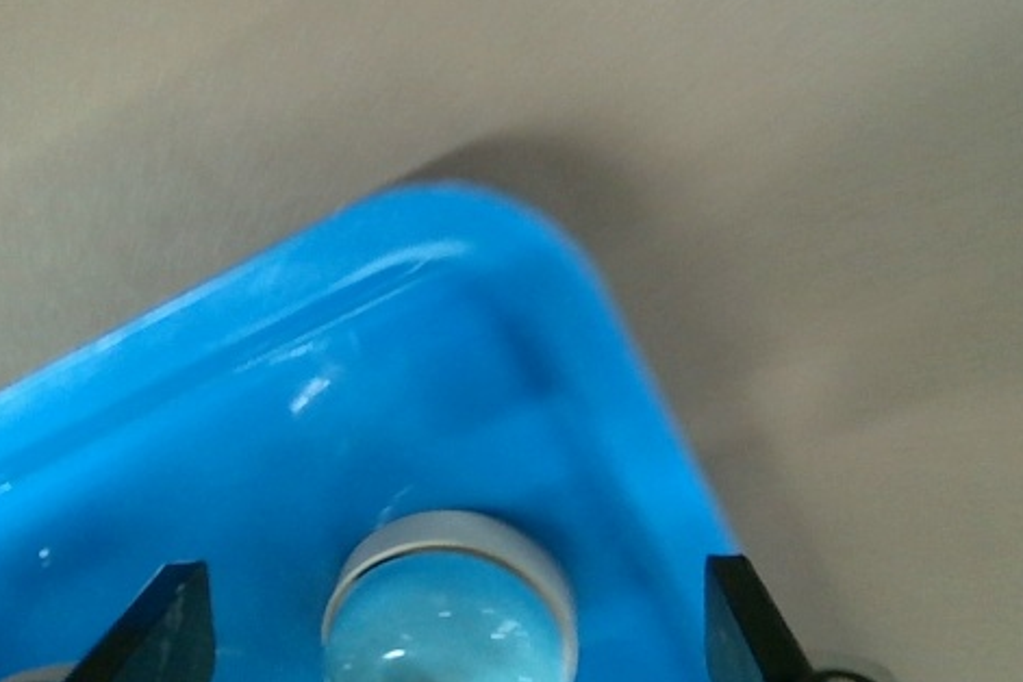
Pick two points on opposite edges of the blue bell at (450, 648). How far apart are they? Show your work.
True span ≈ 6.0 cm
Edge pixels: (322, 648), (576, 648)
Span in pixels = 576 - 322 = 254 px
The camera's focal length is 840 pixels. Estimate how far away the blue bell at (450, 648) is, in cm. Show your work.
Depth = focal length · true span / span in pixels = 840 · 6.0 / 254 = 19.8 cm
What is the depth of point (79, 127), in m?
0.196
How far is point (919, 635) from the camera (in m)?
0.219
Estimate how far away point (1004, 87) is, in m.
0.180
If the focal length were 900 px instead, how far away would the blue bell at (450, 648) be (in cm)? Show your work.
Depth = focal length · true span / span in pixels = 900 · 6.0 / 254 = 21.3 cm
